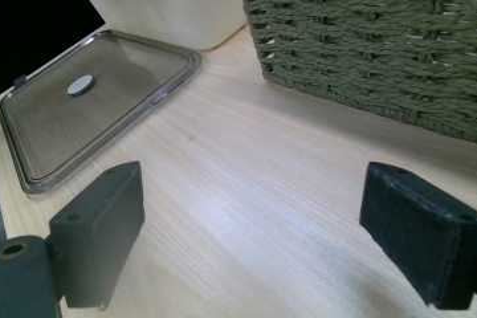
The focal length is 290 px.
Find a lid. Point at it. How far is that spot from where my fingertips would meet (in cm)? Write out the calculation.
Where the fingertips would meet: pixel (248, 174), depth ≈ 11.2 cm
Lid: pixel (65, 113), depth ≈ 32.6 cm
Ahead = object depth − fingertip depth = 32.6 − 11.2 = 21.4 cm
Right of the fingertips ≈ -19.2 cm
Down from the fingertips ≈ -5.7 cm
Total distance = √(ahead² + right² + down²) = √(21.4² + (-19.2)² + (-5.7)²) = 29.3 cm
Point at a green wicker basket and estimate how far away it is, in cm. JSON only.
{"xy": [403, 58], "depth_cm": 13.9}
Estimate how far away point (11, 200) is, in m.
0.251
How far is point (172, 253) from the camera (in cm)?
16.2
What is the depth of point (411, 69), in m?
0.140
